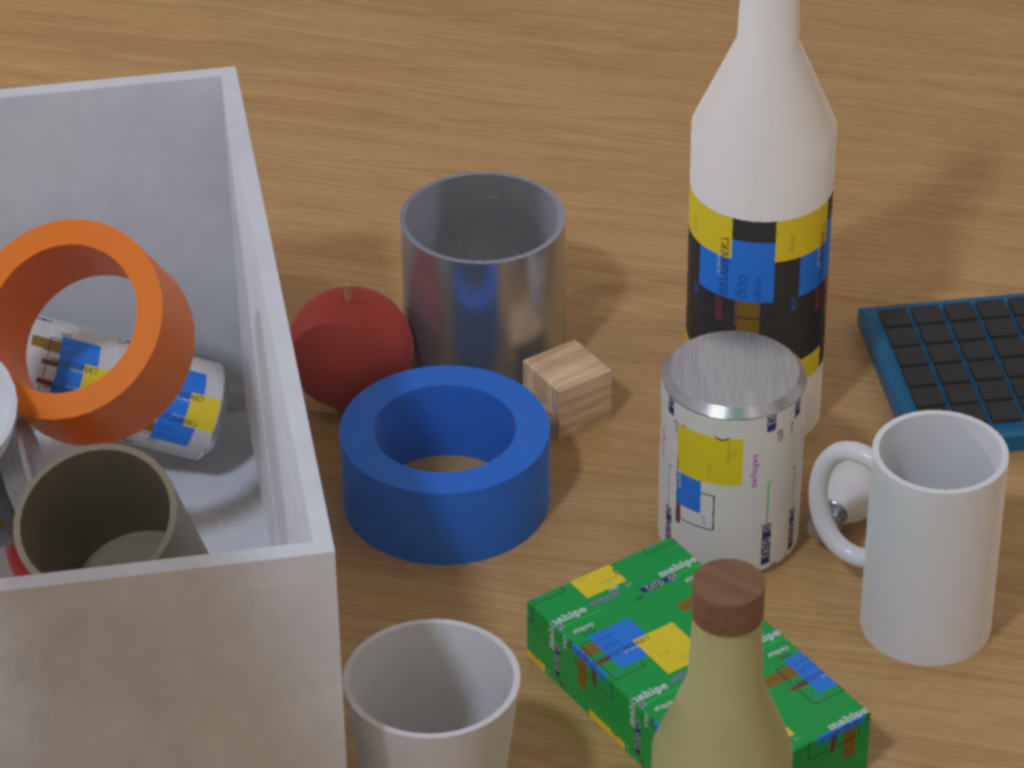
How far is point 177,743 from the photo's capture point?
140.1 cm

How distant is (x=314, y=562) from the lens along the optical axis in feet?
4.441

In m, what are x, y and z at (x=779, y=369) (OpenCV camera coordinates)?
(0.136, -0.007, 1.637)

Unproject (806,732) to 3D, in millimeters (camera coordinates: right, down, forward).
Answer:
(140, 165, 1527)

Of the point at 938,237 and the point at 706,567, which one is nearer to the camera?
the point at 706,567

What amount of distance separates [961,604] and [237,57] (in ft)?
2.365

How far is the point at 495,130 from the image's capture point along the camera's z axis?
202.7 centimetres

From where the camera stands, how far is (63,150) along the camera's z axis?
5.481 ft

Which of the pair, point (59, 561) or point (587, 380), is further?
point (587, 380)

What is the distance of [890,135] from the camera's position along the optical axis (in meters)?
2.018

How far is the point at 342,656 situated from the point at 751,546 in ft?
0.718

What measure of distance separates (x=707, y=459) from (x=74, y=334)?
0.339 m

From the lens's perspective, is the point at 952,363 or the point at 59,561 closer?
the point at 59,561

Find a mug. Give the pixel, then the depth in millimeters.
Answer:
[483,295], 1750 millimeters

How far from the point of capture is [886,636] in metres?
1.620

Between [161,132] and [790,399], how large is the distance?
35.5 cm

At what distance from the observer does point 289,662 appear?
54.50 inches

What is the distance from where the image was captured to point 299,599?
1364mm
